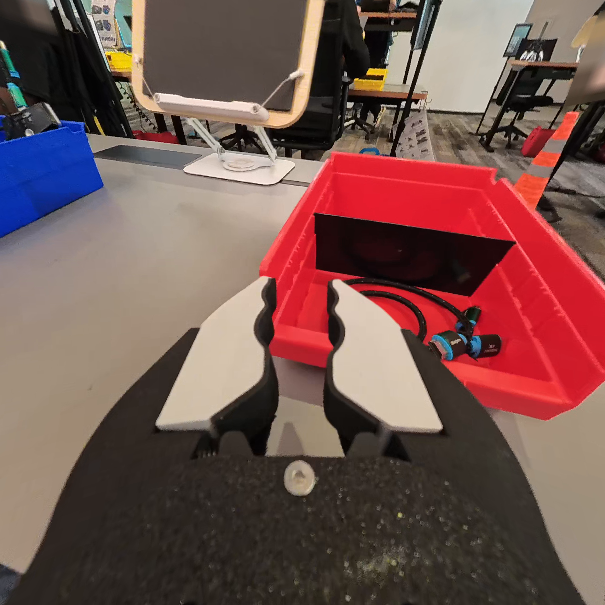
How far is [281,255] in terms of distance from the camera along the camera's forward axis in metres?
0.19

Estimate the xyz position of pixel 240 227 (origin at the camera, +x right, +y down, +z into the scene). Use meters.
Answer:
(-0.098, -0.120, 0.403)

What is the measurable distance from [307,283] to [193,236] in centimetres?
21.0

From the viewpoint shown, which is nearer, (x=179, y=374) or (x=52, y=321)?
(x=179, y=374)

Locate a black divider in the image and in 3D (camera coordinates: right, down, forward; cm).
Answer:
[409, 252], at (11.6, -5.4, 27.5)

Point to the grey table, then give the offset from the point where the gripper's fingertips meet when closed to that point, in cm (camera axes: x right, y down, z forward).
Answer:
(131,262), offset (-22.2, -4.2, 18.7)

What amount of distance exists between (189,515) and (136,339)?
0.801ft

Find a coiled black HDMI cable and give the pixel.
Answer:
(449,345)

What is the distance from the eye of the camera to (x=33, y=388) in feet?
0.68

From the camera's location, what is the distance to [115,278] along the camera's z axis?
306mm

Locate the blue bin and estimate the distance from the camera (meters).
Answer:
(42, 170), 0.386 meters

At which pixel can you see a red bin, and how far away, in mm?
[409, 183], 350 mm

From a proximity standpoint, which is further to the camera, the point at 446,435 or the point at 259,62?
the point at 259,62

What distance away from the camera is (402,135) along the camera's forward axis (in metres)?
2.06

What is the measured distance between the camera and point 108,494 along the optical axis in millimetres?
49

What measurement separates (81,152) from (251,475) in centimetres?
60.9

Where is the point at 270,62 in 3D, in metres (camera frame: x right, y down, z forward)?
(-0.051, -0.386, 0.409)

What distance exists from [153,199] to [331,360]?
1.705 feet

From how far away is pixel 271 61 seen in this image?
1.339 feet

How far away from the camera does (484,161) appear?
304.0 cm

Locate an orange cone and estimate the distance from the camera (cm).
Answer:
(540, 170), 138.8 cm

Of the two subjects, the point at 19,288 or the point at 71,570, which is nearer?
the point at 71,570

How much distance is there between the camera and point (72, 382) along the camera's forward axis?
0.21 m
